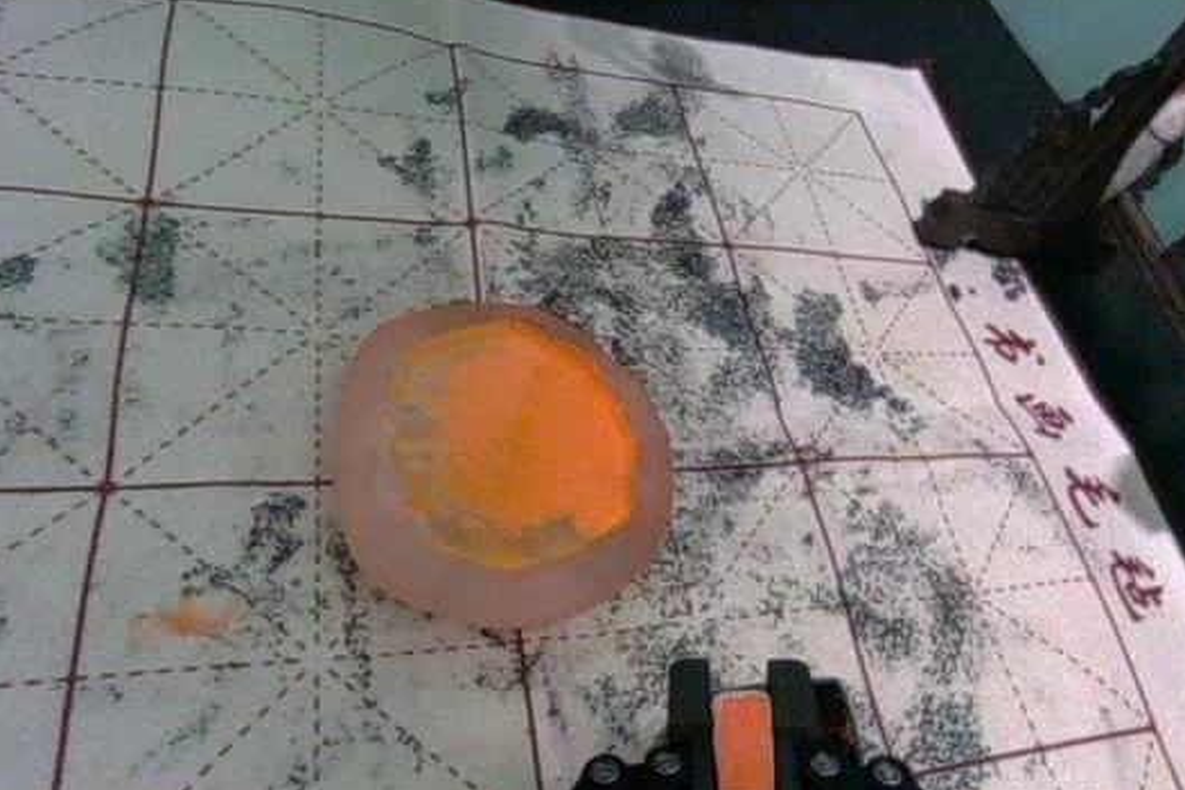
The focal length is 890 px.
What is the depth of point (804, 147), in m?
0.41
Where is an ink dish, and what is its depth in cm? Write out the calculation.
Location: (371, 461)
Edges: (332, 433), (671, 501)
Size in the image = √((671 - 332)² + (501 - 433)²) = 346 px
Actual size ≈ 9.5 cm
Distance from the camera = focal length × actual size / size in the image = 890 × 9.5 / 346 = 24.4 cm
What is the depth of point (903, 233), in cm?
39.4
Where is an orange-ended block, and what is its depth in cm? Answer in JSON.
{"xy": [745, 755], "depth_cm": 14.9}
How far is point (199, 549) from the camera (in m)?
0.22
